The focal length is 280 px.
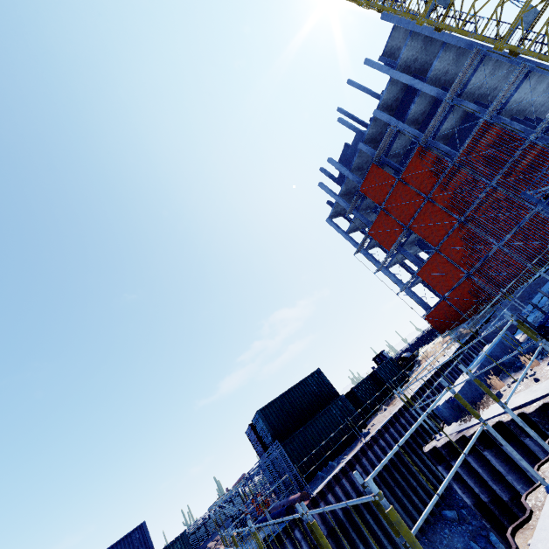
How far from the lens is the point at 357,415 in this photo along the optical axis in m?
19.2

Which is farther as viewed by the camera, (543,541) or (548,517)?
(548,517)

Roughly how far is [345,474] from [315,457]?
155 inches

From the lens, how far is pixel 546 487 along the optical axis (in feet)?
9.99

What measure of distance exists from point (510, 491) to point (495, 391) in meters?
2.13

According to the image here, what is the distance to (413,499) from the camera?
13373 mm

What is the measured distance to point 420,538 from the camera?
488 inches

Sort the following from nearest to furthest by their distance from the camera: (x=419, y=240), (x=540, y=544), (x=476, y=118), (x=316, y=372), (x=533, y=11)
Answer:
(x=540, y=544)
(x=533, y=11)
(x=316, y=372)
(x=476, y=118)
(x=419, y=240)

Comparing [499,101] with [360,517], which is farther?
[499,101]

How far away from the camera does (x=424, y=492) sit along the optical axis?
45.3ft

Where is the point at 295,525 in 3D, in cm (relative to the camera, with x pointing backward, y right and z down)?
(-1177, 88, 1051)

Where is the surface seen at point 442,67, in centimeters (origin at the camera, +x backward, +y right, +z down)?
(-2844, 1729, -2118)

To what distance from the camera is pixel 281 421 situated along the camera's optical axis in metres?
19.3

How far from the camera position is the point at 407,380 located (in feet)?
78.9

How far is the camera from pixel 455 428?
675 cm

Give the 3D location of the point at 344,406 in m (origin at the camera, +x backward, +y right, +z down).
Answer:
(-19.54, 4.94, 9.17)

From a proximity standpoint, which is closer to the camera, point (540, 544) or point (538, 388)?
point (540, 544)

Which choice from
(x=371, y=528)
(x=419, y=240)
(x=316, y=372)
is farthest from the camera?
(x=419, y=240)

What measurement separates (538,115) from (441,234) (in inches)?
734

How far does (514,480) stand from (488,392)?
11.9ft

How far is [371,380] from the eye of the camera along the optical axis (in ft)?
78.4

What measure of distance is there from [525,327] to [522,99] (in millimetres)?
32442

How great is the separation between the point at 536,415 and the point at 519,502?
2.28 m
